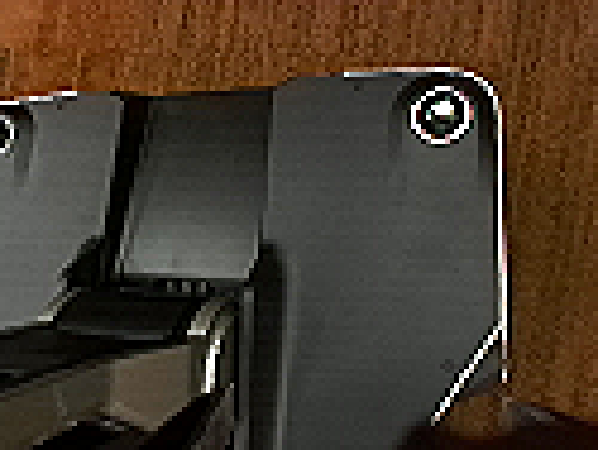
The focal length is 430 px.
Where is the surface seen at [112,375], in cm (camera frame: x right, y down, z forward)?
(-11.7, 9.5, 27.3)

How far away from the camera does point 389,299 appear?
0.393 meters

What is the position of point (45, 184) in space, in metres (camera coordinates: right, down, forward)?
(-0.300, -0.048, 0.515)

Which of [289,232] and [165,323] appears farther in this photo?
[289,232]

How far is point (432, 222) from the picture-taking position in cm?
39.5

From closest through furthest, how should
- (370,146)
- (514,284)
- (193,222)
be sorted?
(370,146) < (193,222) < (514,284)

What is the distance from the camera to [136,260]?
1.608 feet

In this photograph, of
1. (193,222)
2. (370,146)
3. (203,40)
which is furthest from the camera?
(203,40)

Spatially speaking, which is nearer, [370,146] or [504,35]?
[370,146]

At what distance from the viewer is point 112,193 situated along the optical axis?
0.493 metres

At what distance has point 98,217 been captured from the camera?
0.486 meters

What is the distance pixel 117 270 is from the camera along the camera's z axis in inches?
19.27

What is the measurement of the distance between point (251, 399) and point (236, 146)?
0.277 metres

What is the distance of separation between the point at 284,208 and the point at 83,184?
245mm

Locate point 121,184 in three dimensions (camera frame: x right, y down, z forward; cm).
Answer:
(-20.5, -4.7, 50.4)

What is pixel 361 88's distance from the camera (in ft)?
1.408

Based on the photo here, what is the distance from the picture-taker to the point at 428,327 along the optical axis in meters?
0.383

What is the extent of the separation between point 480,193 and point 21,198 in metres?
0.515

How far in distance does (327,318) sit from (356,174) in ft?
0.459

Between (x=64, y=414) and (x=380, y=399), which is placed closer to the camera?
(x=64, y=414)

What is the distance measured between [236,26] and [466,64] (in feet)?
1.298

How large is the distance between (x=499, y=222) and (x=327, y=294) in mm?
167

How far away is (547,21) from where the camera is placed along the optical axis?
66.4cm
